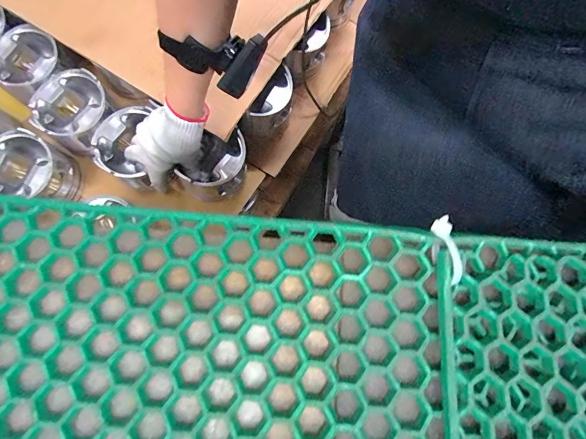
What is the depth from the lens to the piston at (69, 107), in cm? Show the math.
Edge pixels: (28, 105), (91, 148)
True span parallel to the image plane ~ 12.5 cm
Span in the image = sqrt((91 - 28)**2 + (148 - 105)**2) = 76 px
Focal length ~ 350 px
Depth = focal length * true span / span in the image = 350 * 12.5 / 76 = 57.6 cm
